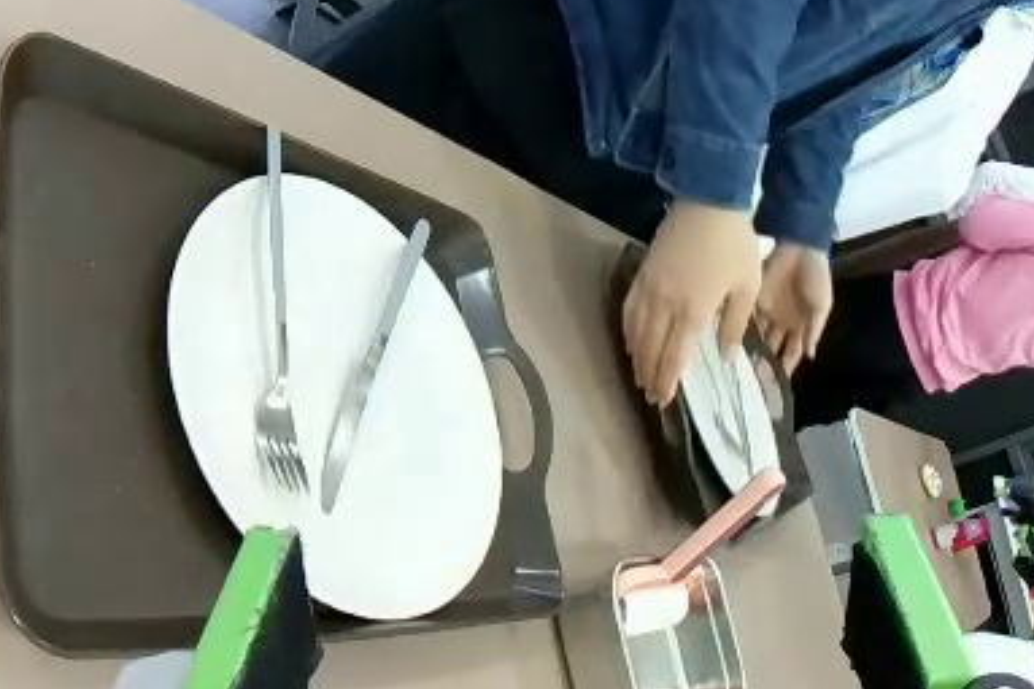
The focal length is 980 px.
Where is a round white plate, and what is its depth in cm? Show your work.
Location: (403, 541)
Opposite edges: (230, 190), (438, 606)
Span in pixels = √((438 − 230)² + (606 − 190)²) = 465 px
True span ≈ 25.1 cm
Depth = focal length × true span ÷ span in pixels = 980 × 25.1 ÷ 465 = 52.9 cm
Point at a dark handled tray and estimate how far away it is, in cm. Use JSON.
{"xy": [117, 541], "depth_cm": 38.3}
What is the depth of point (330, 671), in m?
0.46
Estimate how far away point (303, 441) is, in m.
0.49
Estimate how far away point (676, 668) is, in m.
0.74
